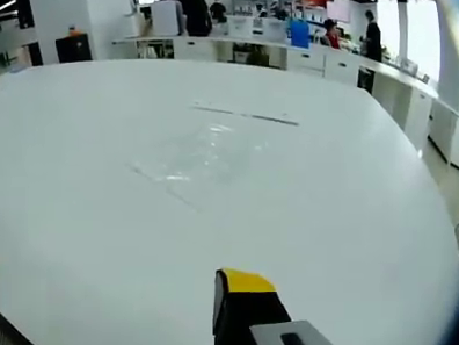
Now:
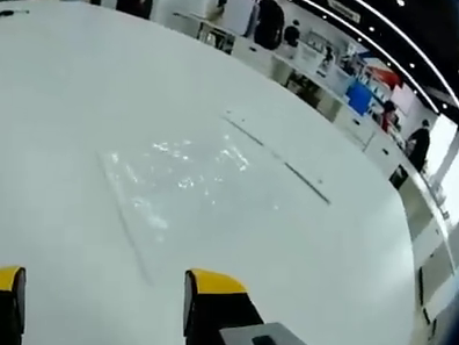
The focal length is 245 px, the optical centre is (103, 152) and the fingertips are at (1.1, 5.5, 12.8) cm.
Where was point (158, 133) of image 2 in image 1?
[150, 140]
